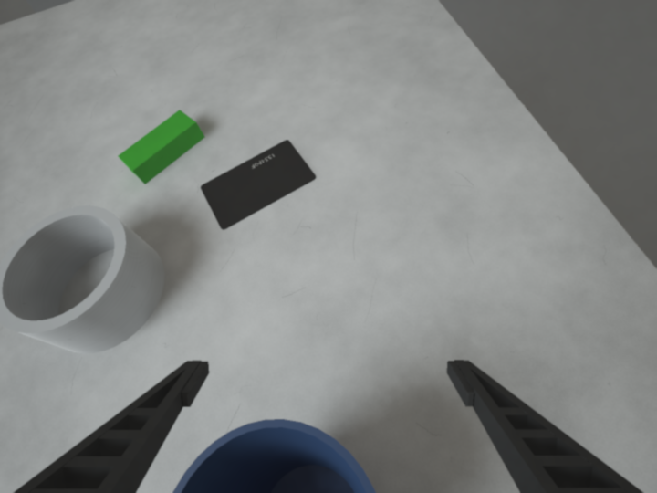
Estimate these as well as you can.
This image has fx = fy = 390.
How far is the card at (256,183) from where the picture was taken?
Roughly 321mm.

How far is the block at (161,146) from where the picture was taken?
Roughly 334mm.

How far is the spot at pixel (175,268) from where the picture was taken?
Roughly 294mm.

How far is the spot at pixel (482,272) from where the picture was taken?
Roughly 254mm.

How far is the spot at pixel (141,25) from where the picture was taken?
Roughly 476mm.

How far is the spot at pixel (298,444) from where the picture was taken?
Roughly 173mm.

